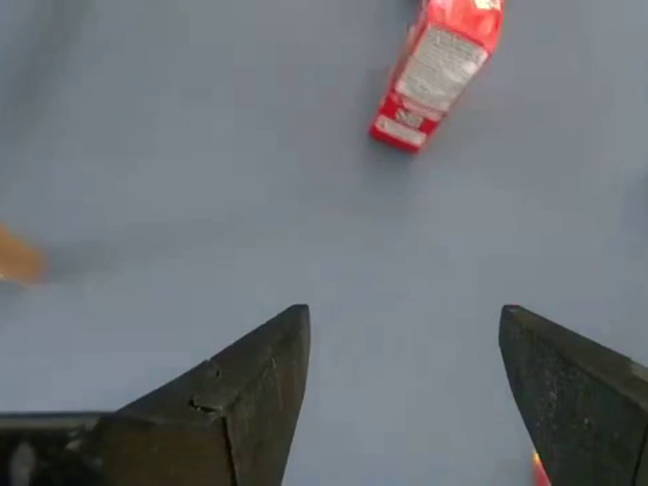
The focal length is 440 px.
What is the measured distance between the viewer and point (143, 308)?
0.913ft

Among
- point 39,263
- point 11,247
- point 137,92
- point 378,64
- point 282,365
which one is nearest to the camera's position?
point 282,365

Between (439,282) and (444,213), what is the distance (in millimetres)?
54

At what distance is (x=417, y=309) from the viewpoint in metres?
0.30

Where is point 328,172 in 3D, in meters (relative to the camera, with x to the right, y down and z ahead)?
(0.004, -0.052, 0.323)

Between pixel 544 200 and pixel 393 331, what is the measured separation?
0.564 ft

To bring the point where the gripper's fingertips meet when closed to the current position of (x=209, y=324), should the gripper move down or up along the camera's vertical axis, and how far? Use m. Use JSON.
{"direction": "down", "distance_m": 0.031}

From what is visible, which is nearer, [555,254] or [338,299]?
[338,299]

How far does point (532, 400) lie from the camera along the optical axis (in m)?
0.09

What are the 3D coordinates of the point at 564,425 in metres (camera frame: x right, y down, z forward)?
(0.043, 0.032, 0.073)

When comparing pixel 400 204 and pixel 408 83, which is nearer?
pixel 408 83

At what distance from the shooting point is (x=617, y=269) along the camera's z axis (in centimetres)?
33.7

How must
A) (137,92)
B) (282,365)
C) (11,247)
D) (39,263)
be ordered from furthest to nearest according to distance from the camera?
(137,92) → (39,263) → (11,247) → (282,365)

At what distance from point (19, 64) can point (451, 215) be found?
31.6 centimetres

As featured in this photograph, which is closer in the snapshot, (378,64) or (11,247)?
(11,247)

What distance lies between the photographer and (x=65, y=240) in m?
0.28

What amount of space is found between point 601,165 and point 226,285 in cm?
33.2

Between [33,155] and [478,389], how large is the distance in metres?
0.33

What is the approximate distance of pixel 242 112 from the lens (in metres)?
0.33

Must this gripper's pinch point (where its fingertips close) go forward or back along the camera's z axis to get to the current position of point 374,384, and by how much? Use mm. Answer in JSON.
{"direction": "forward", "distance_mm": 177}

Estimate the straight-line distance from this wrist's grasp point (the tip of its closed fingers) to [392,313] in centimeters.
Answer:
19.5

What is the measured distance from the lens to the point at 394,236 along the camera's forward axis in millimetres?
315

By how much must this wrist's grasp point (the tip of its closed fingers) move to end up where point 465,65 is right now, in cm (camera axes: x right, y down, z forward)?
(5.9, -12.0, 13.2)

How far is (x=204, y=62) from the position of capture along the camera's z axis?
33.4 cm

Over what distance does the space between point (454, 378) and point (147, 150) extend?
0.854 ft

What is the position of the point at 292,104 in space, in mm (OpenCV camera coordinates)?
(-23, -105, 335)

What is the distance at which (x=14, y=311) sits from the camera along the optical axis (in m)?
0.27
